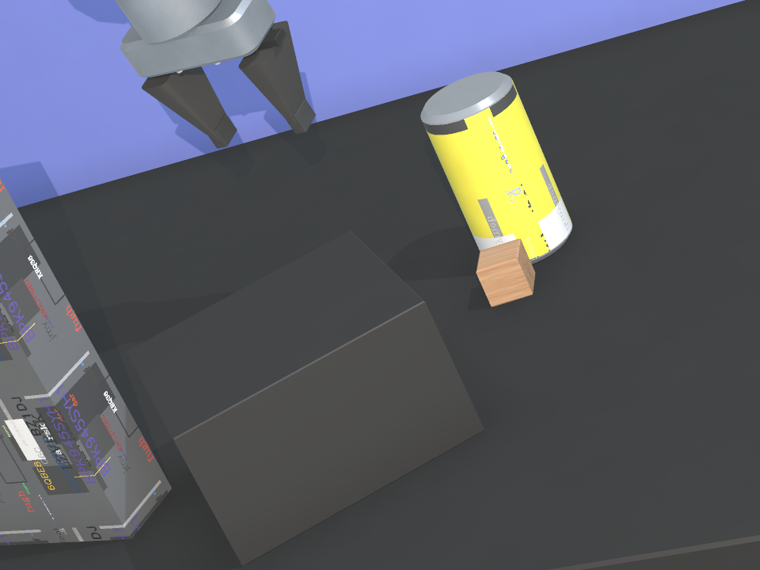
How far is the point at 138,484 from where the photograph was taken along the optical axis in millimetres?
1218

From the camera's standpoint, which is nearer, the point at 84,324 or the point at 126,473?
the point at 126,473

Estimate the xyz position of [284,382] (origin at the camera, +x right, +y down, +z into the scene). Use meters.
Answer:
(-0.054, 0.055, 1.096)

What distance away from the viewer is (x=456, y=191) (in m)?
1.304

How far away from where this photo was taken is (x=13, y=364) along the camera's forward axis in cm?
116.0

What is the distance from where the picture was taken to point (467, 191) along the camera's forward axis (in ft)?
4.244

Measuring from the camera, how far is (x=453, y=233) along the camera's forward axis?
141.0 centimetres

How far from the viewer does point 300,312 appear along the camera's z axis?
1.164 meters

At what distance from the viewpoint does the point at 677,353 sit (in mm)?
1132

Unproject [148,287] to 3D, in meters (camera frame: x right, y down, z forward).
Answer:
(-0.187, 0.002, 1.563)

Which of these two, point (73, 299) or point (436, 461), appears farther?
point (73, 299)

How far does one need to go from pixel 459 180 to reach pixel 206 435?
295 mm

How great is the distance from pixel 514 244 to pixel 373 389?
0.209m

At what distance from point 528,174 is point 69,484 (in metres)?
0.363

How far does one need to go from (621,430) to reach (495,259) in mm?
221

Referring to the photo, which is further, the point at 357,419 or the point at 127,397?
the point at 127,397

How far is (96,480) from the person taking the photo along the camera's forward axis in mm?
1189
